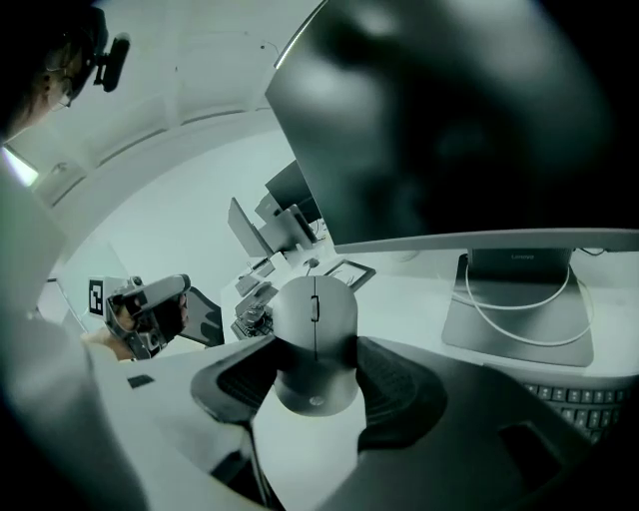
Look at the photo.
Input: How far is the grey mouse at (316, 338) from me, looking through this camera?
A: 13.2 centimetres
B: 8.5 centimetres
Output: B
Input: For my depth test, please say which of pixel (380, 349) and pixel (326, 306) is the farther object.
A: pixel (326, 306)
B: pixel (380, 349)
Output: A
Input: Which one is closer up, pixel (228, 316) or pixel (272, 150)?
A: pixel (228, 316)
B: pixel (272, 150)
Output: A
Input: What is the direct line distance between pixel (228, 316) and the grey mouse at (316, 338)?
A: 74.9 centimetres
B: 35.9 centimetres
Output: A
Input: For this image, determine the depth of pixel (310, 356).
A: 5.8 centimetres
B: 8.2 centimetres
Output: B
